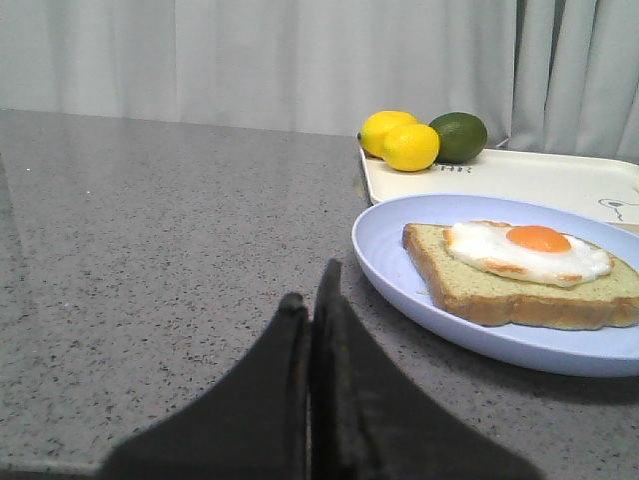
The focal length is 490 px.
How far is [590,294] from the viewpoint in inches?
11.54

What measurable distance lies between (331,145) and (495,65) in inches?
10.80

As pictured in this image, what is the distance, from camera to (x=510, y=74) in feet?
2.422

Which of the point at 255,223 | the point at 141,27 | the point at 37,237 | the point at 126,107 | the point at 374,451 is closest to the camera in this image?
the point at 374,451

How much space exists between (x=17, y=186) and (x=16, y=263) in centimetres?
17.0

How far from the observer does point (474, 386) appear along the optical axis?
247 millimetres

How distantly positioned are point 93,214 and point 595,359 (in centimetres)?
37.5

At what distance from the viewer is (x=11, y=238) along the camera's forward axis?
36.2 centimetres

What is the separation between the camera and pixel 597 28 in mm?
726

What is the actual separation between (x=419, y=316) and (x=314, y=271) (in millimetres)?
104

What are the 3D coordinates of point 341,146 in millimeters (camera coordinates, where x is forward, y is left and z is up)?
(715, -32, 104)

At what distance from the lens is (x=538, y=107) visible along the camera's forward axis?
765 millimetres

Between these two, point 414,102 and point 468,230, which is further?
point 414,102

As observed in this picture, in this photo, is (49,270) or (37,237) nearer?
(49,270)

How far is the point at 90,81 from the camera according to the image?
29.80 inches

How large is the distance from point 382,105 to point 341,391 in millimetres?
731

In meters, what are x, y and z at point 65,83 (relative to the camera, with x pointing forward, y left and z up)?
(0.759, 0.392, 0.206)

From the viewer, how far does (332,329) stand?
0.100 m

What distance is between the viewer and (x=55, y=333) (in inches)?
10.29

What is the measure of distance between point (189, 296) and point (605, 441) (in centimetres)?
23.0

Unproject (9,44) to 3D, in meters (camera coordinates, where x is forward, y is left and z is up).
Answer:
(0.738, 0.465, 0.259)

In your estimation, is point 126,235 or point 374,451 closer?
point 374,451

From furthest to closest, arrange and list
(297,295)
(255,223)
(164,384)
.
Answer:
1. (255,223)
2. (164,384)
3. (297,295)
